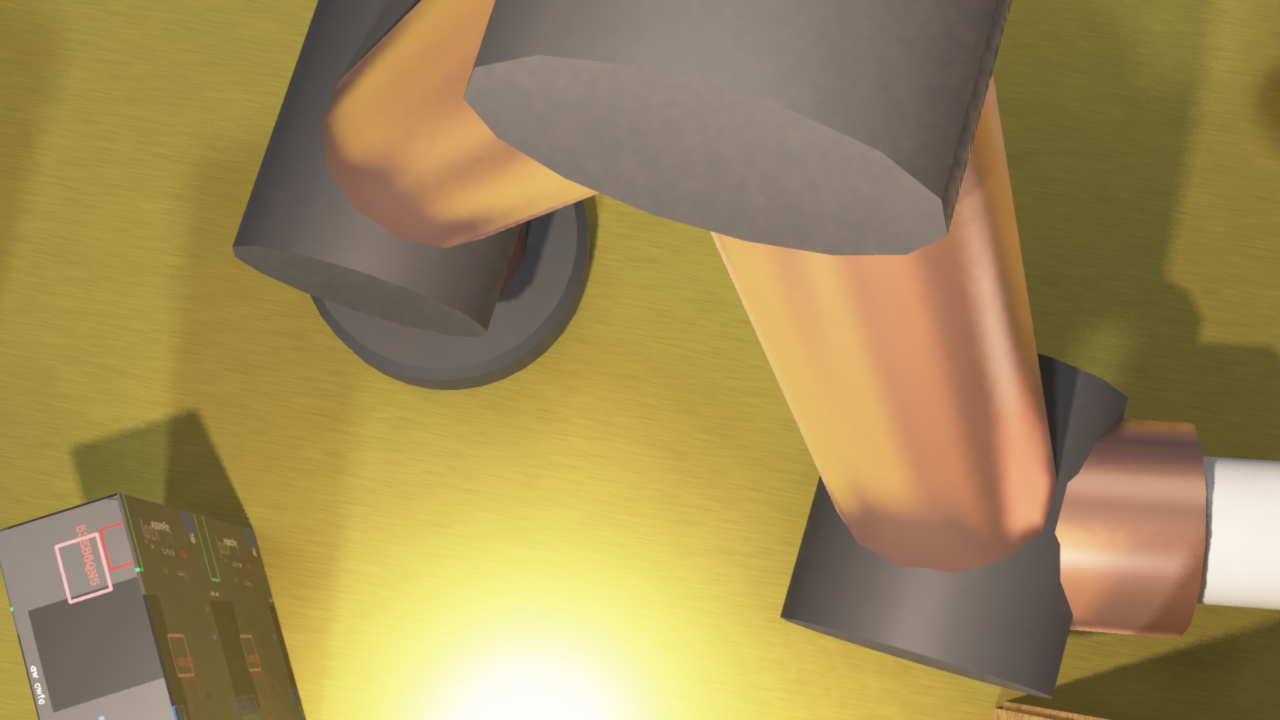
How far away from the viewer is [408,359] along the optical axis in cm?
64.4

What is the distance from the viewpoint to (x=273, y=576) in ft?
2.18

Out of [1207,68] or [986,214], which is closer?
[986,214]

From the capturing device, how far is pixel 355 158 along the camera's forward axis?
18.69 inches

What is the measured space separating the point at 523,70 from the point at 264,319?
44.0 centimetres

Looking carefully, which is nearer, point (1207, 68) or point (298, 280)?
point (298, 280)

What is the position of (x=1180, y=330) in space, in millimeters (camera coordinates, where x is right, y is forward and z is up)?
(223, 680, 12)

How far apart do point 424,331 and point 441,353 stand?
0.036 ft

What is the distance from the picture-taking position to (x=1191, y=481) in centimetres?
48.6

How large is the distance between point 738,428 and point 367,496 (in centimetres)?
15.3

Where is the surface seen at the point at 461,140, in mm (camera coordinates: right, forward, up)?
(-42, 392, 52)

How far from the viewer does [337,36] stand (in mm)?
520

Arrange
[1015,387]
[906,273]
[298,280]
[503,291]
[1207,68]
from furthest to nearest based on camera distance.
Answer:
[1207,68] > [503,291] > [298,280] > [1015,387] > [906,273]

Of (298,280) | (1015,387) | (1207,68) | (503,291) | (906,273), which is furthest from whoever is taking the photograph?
(1207,68)

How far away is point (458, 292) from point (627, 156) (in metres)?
0.23

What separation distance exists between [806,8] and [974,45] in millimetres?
36

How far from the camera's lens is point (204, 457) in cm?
67.3

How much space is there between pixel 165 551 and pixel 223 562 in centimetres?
7.3

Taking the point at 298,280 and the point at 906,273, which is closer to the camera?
the point at 906,273

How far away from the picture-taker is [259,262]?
54.2cm

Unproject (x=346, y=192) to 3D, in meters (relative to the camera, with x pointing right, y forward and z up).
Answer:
(-0.089, 0.502, 0.051)

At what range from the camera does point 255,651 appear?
606 mm

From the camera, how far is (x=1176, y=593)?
48.6cm
